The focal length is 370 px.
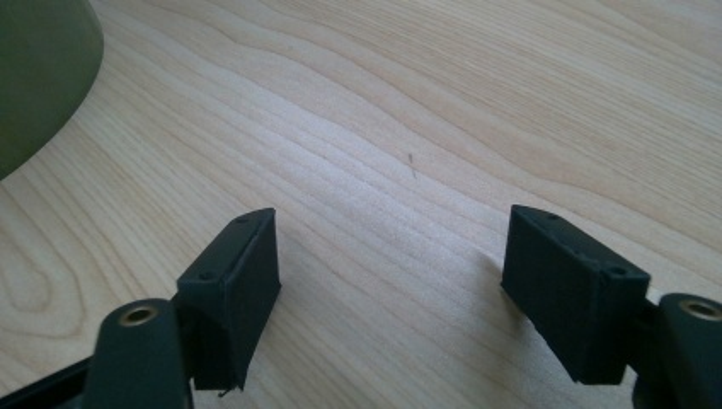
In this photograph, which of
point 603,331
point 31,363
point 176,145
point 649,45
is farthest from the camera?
point 649,45

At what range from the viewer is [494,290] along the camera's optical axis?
105 millimetres

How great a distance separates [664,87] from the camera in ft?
0.475

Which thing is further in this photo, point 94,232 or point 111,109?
point 111,109

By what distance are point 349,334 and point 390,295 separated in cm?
1.6

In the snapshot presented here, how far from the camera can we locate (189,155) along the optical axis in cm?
13.1

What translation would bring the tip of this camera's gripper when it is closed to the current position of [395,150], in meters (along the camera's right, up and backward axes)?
(0.004, 0.025, -0.018)

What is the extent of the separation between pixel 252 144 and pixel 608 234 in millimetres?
121

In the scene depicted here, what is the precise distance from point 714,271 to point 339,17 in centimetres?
16.6

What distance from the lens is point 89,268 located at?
0.360 feet

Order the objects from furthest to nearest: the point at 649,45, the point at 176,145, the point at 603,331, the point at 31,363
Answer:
the point at 649,45, the point at 176,145, the point at 31,363, the point at 603,331

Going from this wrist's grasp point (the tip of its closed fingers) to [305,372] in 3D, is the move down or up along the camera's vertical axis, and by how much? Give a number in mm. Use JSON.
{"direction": "down", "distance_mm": 37}

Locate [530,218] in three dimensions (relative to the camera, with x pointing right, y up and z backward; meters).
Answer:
(0.037, -0.003, -0.081)

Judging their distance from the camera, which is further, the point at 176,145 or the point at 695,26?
the point at 695,26

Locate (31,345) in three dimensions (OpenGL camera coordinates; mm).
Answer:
(-88, -38, -99)

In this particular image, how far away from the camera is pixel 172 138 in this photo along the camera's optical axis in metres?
0.135

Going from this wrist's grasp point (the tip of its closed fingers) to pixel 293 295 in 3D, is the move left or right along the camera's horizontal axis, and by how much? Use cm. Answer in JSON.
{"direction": "left", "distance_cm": 2.8}

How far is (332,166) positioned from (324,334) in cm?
5.6

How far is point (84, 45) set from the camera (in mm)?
144

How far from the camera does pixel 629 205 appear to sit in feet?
0.388

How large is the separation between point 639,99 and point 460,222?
0.093 m

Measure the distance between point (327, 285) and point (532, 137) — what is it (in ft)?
0.293

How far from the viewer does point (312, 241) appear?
0.372ft

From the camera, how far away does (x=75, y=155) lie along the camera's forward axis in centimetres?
13.1

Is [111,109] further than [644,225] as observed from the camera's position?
Yes

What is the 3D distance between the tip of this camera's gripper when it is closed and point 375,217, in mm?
7

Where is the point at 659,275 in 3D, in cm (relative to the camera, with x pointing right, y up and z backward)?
(8.7, -2.1, -10.6)
